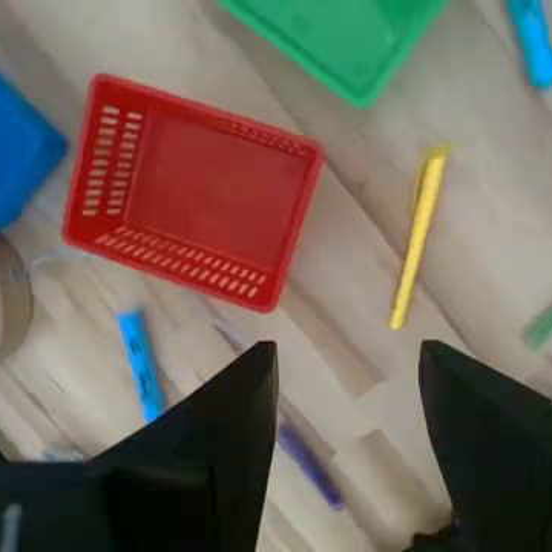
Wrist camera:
Across and up/down, how far is the purple marker at pixel [307, 462] from where the TCP is pointing? 0.011 metres to the left / 0.218 metres down
How far apart are the fingertips and the yellow marker at pixel [419, 236]? 0.254 metres
Determine the axial distance between the fingertips and the purple marker at pixel [307, 462]. 0.228 metres
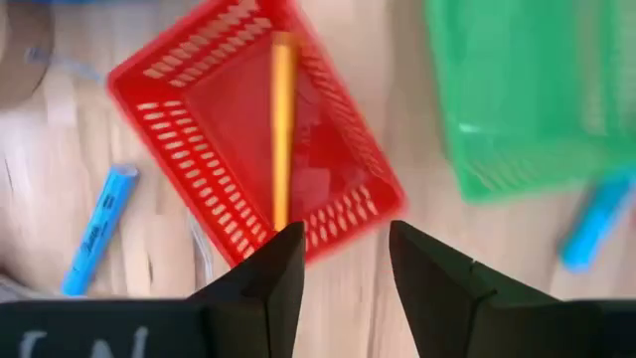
Across and up/down, how far is the red basket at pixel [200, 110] from where the TCP is pointing? 0.098 metres to the left / 0.024 metres up
Determine the axial distance between the fingertips and the red basket. 0.140 metres
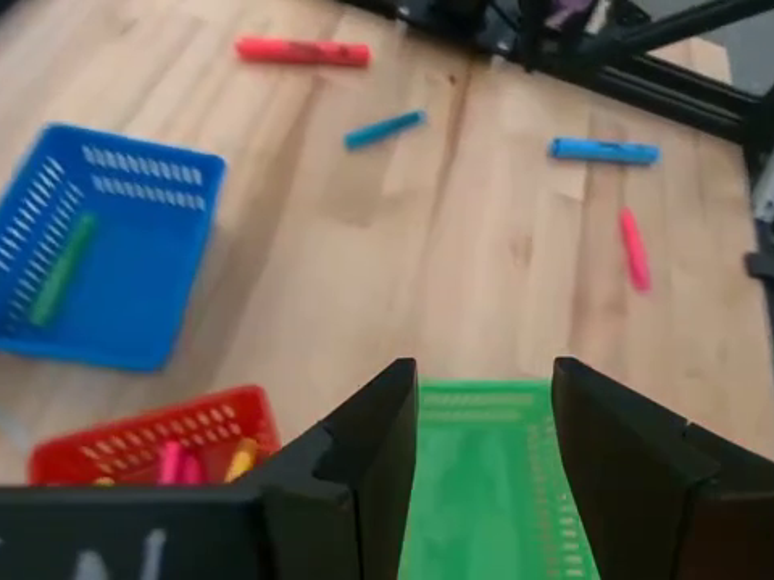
Determine the axial distance between the fingertips and the green marker. 0.227 metres
